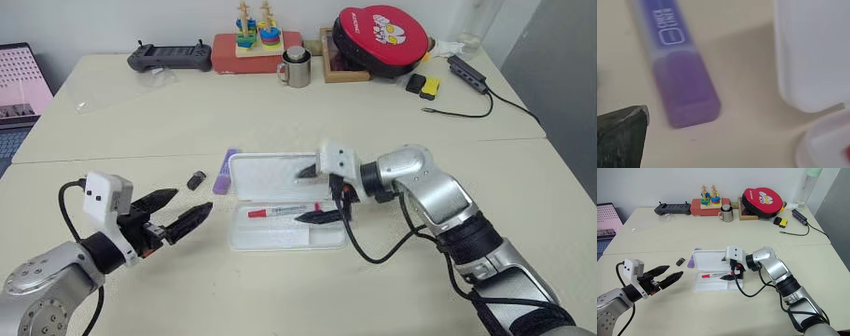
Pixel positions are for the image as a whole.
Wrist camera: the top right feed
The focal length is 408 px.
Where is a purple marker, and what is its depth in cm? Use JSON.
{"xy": [673, 46], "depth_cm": 21.5}
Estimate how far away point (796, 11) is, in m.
0.19
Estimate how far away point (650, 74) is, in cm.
22.9
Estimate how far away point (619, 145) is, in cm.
8.1
